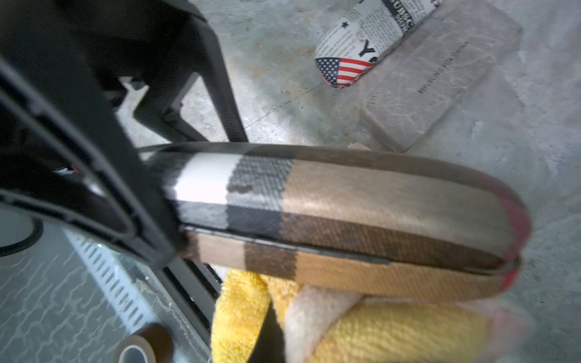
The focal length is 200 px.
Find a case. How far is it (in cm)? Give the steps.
Location: (346, 214)
Opposite edges: (169, 200), (526, 240)
Span in pixels = sqrt((526 - 169)^2 + (240 - 200)^2) = 359 px
True span: about 10.4 cm
Distance from the camera = focal length * true span / span in pixels = 200 * 10.4 / 359 = 5.8 cm
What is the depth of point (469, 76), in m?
0.204
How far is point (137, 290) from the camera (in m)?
0.269
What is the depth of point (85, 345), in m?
0.273
